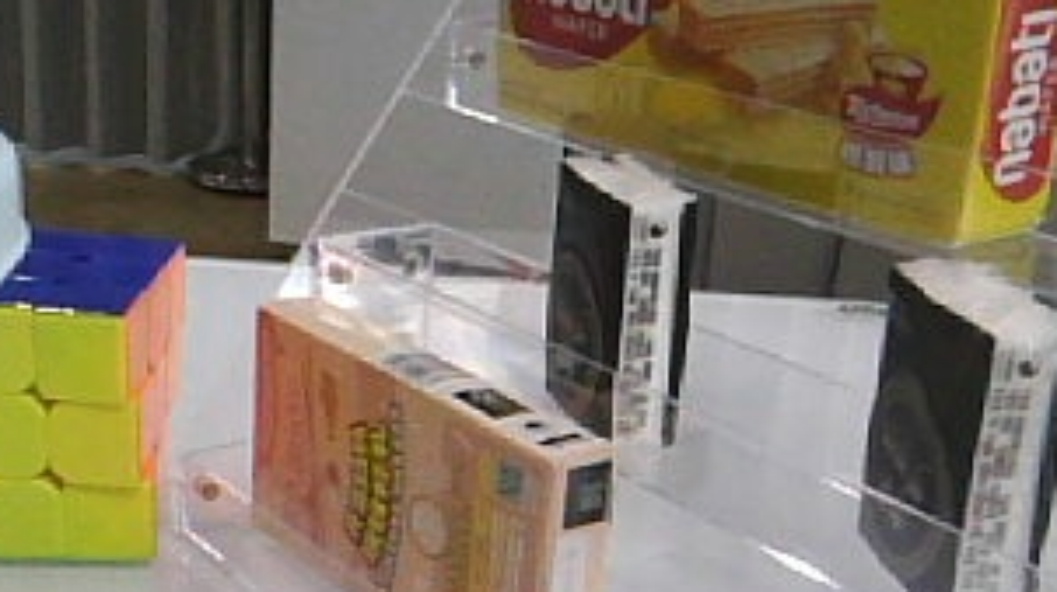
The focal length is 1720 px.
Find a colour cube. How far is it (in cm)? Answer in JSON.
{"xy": [50, 390], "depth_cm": 55.1}
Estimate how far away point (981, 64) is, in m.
0.435
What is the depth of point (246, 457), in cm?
62.5
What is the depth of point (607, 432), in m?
0.502
